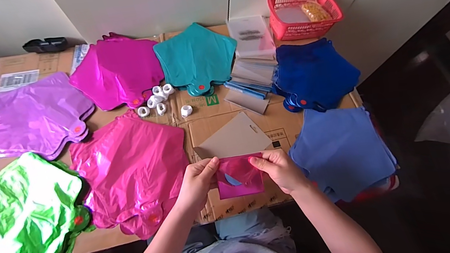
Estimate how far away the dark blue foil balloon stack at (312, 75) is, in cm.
59.5
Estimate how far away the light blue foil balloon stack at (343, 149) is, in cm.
51.8
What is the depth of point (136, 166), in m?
0.472
